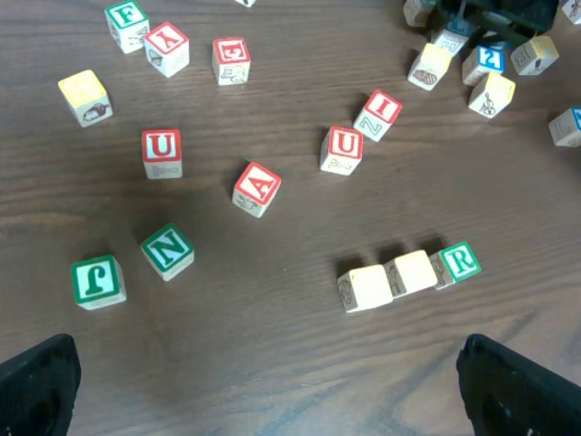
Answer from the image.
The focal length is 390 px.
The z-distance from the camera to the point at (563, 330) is 37 cm.
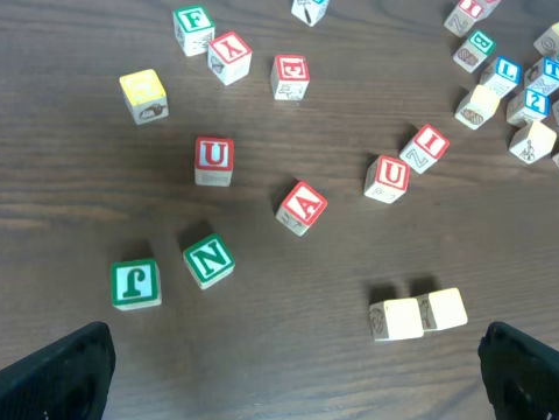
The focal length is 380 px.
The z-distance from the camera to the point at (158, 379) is 28 cm.
